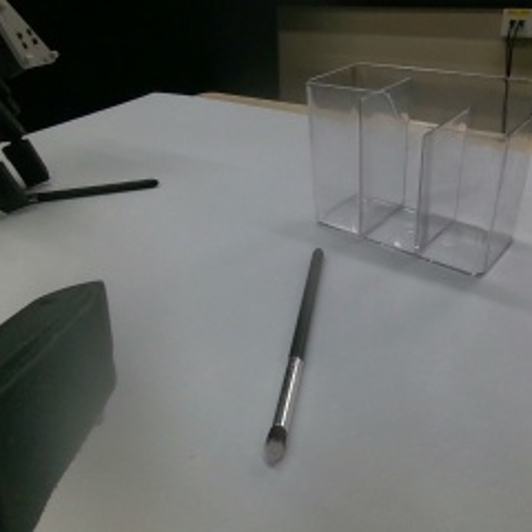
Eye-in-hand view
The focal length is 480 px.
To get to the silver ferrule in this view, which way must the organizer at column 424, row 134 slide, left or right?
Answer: Left.
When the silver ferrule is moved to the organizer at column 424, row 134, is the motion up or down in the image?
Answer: Up.
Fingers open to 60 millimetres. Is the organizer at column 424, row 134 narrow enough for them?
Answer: No.
